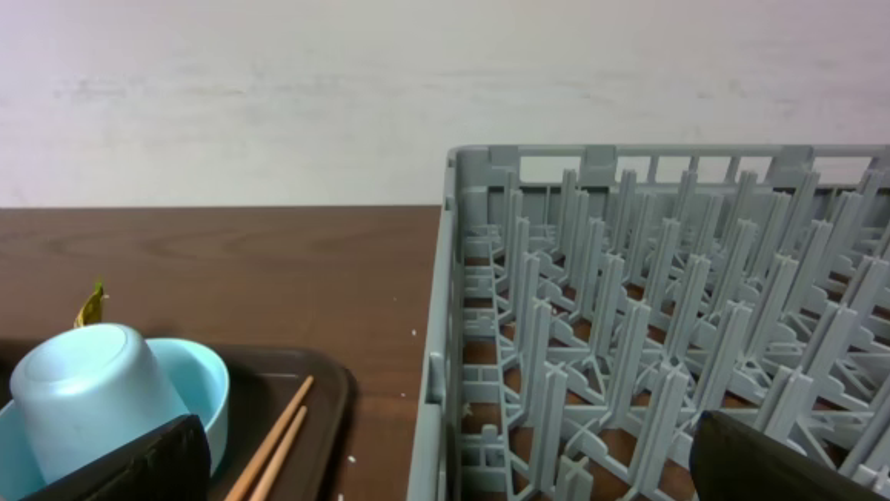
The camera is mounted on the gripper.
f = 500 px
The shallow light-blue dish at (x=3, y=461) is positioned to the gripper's left.
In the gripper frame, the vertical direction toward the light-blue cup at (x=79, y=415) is down.
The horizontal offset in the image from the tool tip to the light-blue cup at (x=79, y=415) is 16.6 centimeters to the left.
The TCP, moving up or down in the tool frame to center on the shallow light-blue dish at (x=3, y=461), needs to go 11.8 centimeters down.
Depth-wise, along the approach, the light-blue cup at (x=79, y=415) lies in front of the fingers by 10.7 centimeters.
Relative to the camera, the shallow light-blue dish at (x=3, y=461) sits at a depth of 24.9 centimeters.
